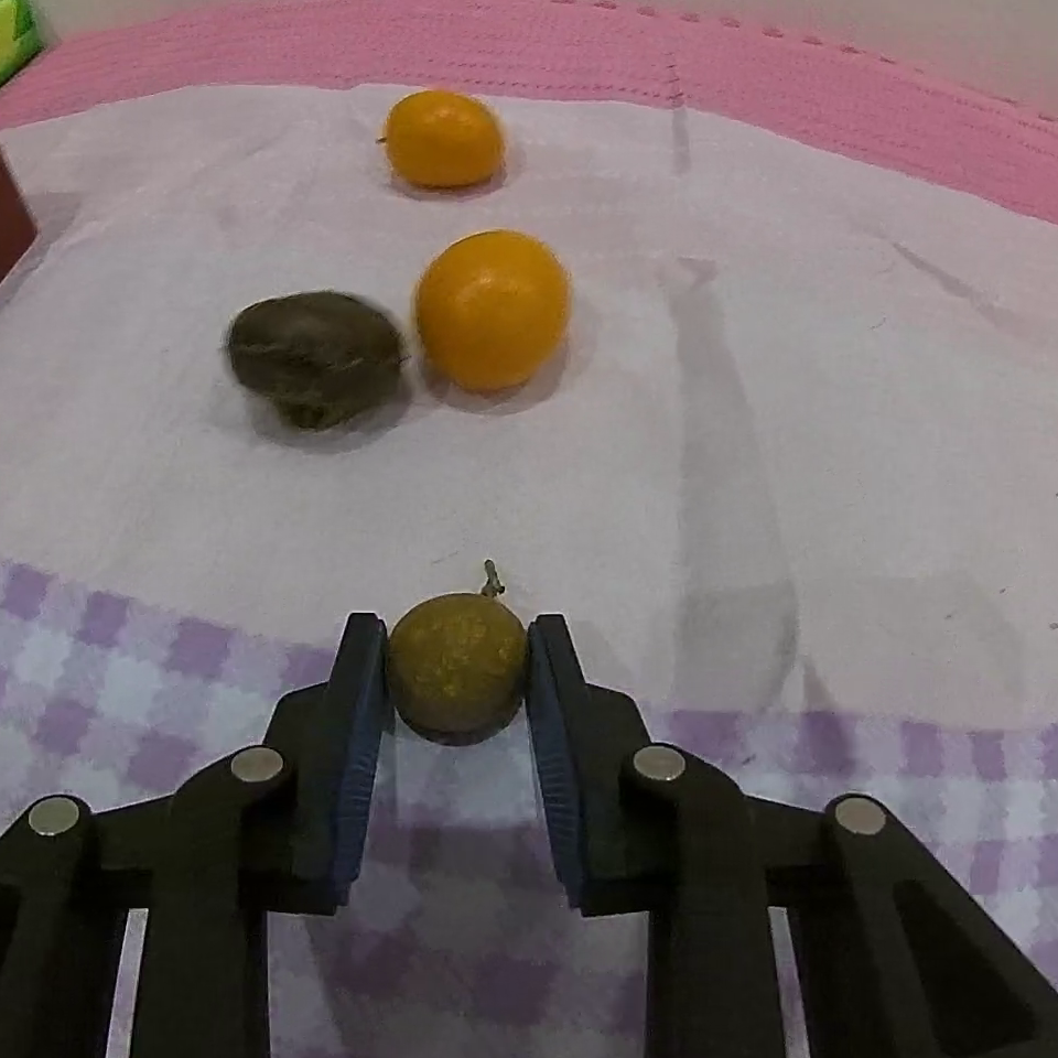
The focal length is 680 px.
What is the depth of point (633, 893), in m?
0.064
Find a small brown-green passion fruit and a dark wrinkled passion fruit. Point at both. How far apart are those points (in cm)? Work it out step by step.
Small brown-green passion fruit: pixel (459, 668), depth ≈ 10.1 cm
Dark wrinkled passion fruit: pixel (315, 359), depth ≈ 14.2 cm
Offset in the image plane ≈ 6.1 cm
Depth offset = 14.2 - 10.1 = 4.1 cm
Straight-line distance = √(offset in the image plane² + depth offset²) = √(6.1² + 4.1²) = 7.3 cm
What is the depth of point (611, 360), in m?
0.172
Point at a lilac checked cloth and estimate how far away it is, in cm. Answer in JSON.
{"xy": [18, 673], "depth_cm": 12.8}
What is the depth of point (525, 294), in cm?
14.8
